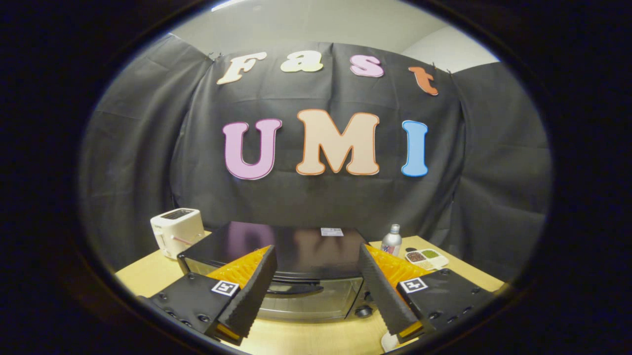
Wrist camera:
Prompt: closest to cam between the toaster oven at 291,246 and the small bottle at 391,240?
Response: the toaster oven

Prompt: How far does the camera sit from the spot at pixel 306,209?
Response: 65.8 centimetres

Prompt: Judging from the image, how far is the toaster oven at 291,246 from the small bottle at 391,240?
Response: 31.3 centimetres

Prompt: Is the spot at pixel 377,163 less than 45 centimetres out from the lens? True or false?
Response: false

